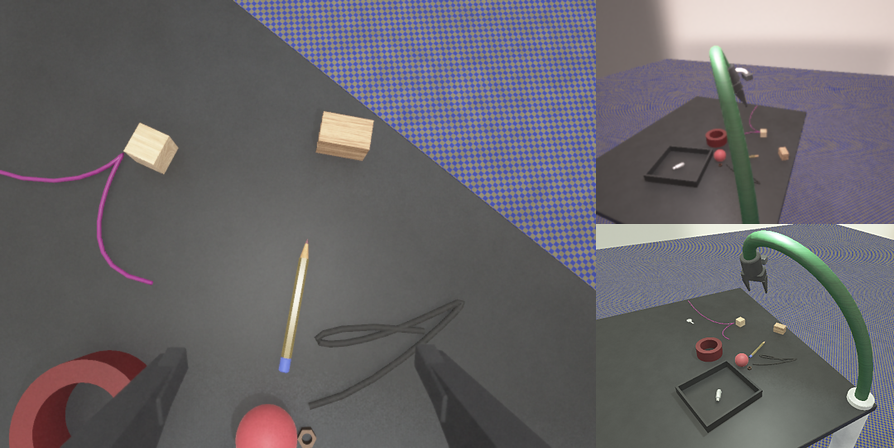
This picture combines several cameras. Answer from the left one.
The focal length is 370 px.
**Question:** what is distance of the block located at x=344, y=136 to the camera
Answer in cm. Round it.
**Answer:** 38 centimeters

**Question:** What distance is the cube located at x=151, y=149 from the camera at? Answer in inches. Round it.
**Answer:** 15 inches

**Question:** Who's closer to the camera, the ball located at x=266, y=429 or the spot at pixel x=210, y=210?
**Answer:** The ball located at x=266, y=429

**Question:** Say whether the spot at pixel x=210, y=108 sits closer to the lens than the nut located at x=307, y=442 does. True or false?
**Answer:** False

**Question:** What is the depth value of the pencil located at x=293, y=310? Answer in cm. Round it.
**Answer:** 38 centimeters

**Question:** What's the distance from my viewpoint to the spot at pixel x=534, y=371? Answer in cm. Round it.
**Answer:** 38 centimeters

